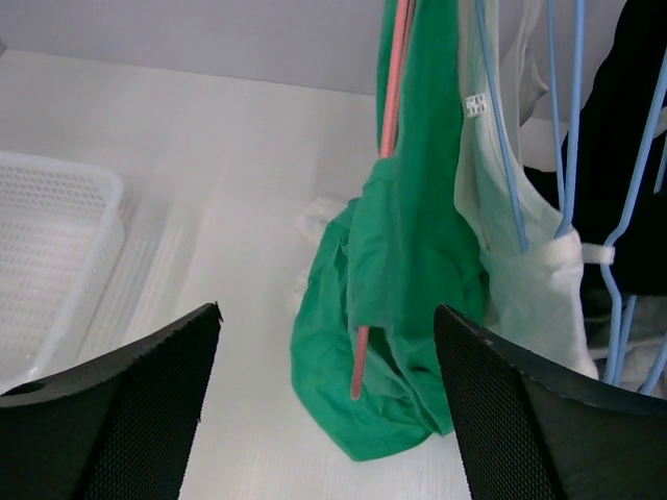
**For someone standing in front of the camera and facing it, is the white cloth at pixel (536,301) to their right or left?**
Left

**After spinning the image half a turn, is the white cloth at pixel (536,301) on the left-hand side?**
Yes

